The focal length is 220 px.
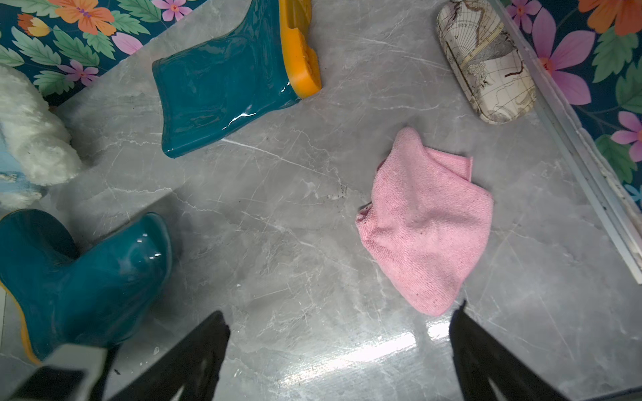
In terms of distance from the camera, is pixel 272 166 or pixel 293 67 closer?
pixel 293 67

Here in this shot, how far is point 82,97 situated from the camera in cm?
48.0

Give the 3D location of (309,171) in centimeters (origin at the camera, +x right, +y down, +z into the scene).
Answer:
(-2.8, -3.4, 33.2)

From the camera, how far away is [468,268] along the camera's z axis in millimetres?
265

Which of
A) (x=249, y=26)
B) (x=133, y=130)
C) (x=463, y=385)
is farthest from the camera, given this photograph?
(x=133, y=130)

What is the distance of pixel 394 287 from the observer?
0.287 meters

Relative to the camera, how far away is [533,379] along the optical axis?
0.187 ft

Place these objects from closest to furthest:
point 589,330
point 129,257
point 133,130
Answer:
point 589,330 < point 129,257 < point 133,130

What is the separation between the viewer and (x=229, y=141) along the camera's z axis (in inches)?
14.67

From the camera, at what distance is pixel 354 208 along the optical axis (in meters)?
0.310

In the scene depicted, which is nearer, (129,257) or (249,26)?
(129,257)

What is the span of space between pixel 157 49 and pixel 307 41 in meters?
0.314

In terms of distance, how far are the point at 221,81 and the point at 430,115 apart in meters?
0.308

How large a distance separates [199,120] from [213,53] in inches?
3.94

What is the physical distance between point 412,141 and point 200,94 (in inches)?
12.81

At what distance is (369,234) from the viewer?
0.918 ft

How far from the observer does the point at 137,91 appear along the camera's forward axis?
439mm

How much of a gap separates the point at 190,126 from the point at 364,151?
27.6 cm

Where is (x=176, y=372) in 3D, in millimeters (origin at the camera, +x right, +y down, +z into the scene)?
(-44, 47, 65)

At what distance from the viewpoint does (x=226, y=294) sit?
34.3cm

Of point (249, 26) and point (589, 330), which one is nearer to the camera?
point (589, 330)

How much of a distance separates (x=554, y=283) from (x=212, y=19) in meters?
0.630

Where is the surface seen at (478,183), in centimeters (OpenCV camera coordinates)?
(18.5, -1.5, 27.9)
